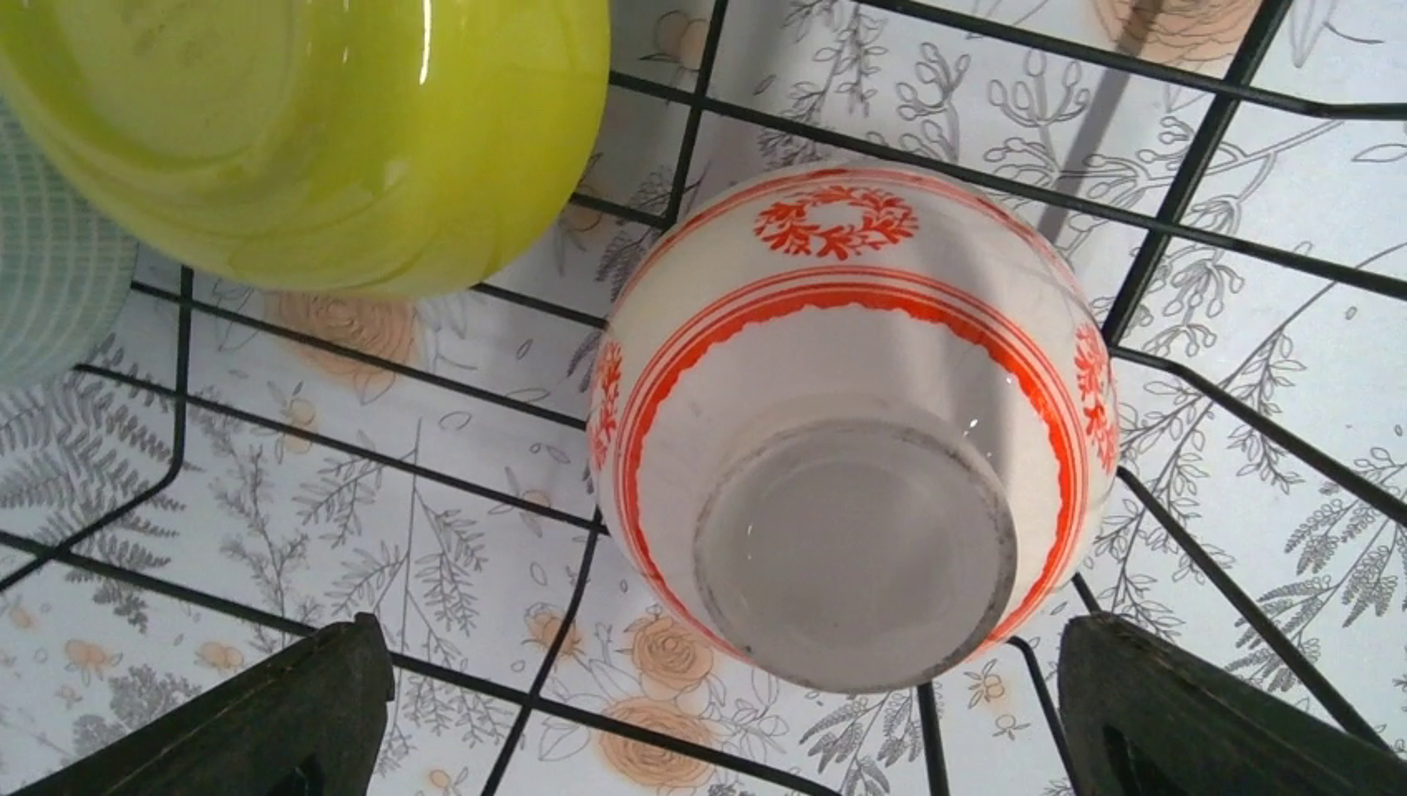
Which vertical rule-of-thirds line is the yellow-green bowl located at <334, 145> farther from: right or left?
right
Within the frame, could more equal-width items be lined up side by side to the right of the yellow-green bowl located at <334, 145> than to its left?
yes
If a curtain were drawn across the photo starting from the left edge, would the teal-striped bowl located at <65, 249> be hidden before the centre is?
yes
